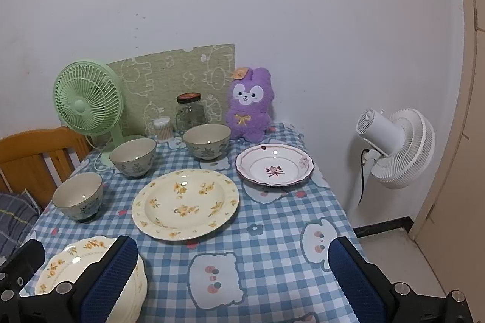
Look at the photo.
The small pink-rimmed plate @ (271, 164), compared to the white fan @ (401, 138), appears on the left side in the image.
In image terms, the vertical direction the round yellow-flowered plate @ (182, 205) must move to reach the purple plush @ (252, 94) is up.
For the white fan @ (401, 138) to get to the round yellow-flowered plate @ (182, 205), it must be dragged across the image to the left.
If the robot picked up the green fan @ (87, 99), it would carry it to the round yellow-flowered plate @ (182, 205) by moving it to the right in the frame.
